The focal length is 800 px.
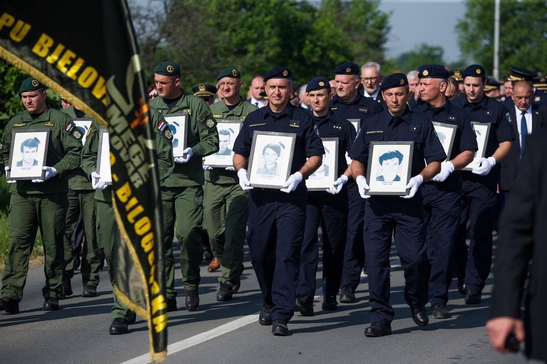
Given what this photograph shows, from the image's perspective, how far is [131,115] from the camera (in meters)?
3.73

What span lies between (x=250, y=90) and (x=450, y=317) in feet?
26.4

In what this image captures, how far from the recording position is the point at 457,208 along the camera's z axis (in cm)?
842

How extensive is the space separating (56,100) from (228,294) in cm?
734

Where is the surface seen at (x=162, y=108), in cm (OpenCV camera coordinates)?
(-119, -78, 855)

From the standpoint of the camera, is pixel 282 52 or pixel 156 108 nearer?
pixel 156 108

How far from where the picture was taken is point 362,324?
25.3ft

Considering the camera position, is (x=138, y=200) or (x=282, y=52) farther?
(x=282, y=52)

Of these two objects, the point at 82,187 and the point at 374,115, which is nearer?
the point at 374,115

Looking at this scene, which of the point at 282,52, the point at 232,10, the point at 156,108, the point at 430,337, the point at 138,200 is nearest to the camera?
the point at 138,200

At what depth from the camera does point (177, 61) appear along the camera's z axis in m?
31.6

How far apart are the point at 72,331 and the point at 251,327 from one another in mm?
1673

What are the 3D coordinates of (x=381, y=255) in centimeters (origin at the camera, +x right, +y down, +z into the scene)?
(99, 68, 735)

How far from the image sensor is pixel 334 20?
61.2 metres

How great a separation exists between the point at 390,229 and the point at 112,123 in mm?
4267

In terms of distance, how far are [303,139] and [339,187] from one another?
3.48 ft

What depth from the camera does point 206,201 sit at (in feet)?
32.7

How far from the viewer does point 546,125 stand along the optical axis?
4.30 m

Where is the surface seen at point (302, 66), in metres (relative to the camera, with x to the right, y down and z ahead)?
(1.87, -7.33, 50.91)

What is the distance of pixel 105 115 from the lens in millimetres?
3781

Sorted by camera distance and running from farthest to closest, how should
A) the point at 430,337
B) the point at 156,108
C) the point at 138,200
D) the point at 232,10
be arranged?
1. the point at 232,10
2. the point at 156,108
3. the point at 430,337
4. the point at 138,200

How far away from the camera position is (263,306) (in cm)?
769

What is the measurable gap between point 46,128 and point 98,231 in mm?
1213
